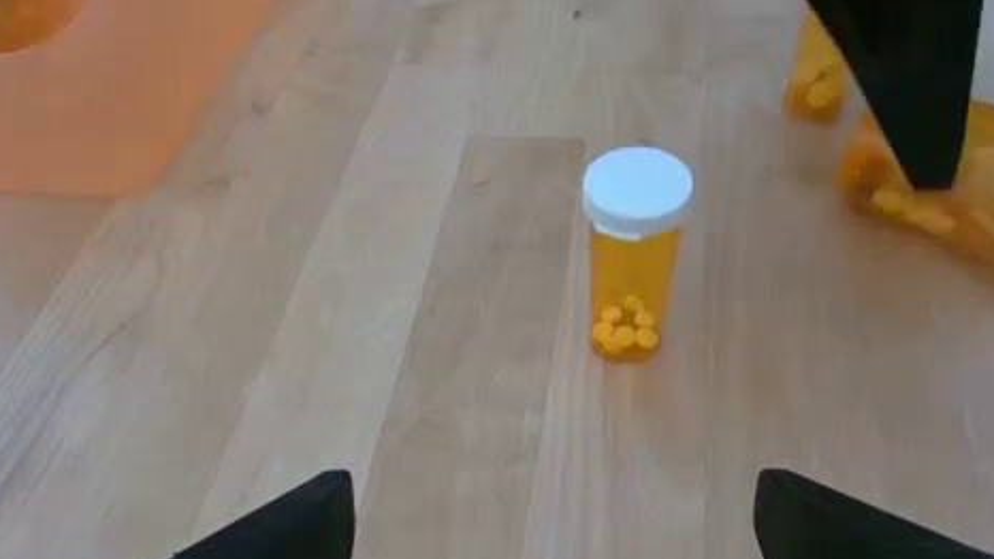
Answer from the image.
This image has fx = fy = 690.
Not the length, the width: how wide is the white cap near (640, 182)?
approx. 2.6 centimetres
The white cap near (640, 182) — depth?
approx. 16.7 centimetres
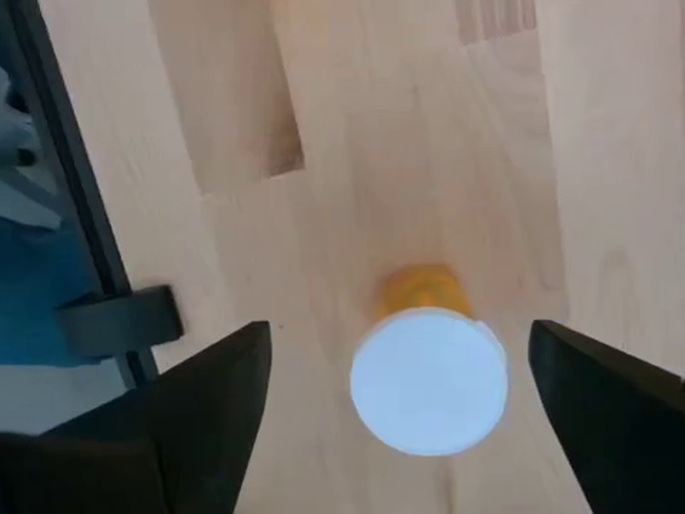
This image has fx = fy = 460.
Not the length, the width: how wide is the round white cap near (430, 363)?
approx. 4.5 centimetres
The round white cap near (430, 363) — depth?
approx. 13.2 centimetres
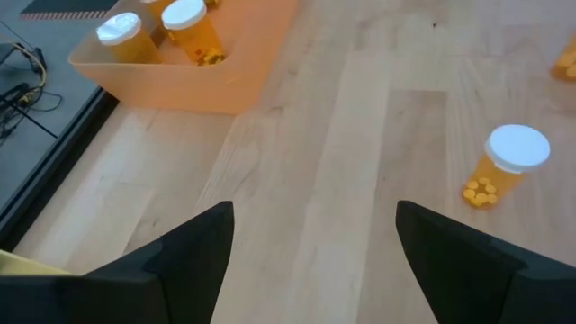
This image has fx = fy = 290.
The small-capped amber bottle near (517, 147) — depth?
approx. 14.8 centimetres
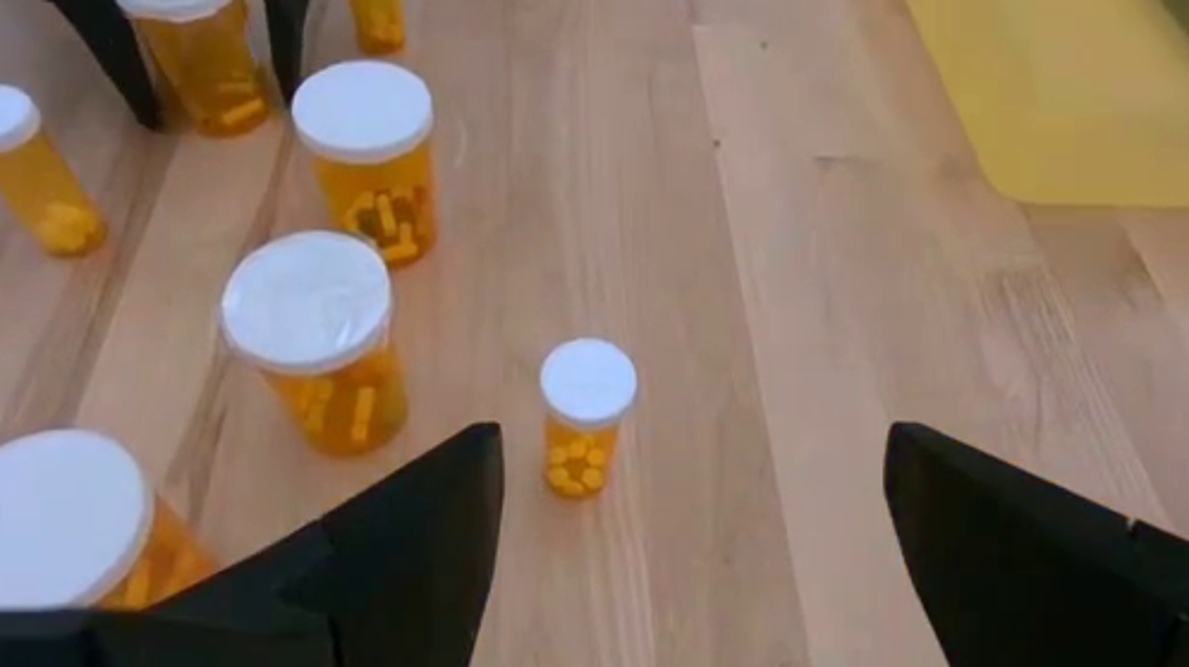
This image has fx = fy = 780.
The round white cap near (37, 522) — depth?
approx. 17.1 centimetres
